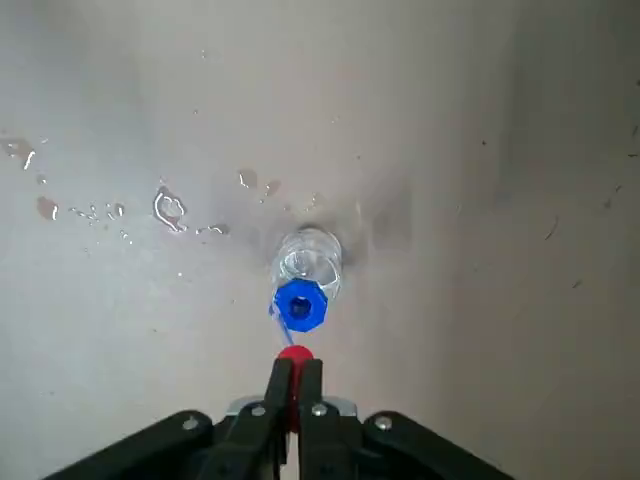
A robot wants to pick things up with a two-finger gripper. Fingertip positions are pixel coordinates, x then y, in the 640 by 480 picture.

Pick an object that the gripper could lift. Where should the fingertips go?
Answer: [[263, 271], [344, 294]]

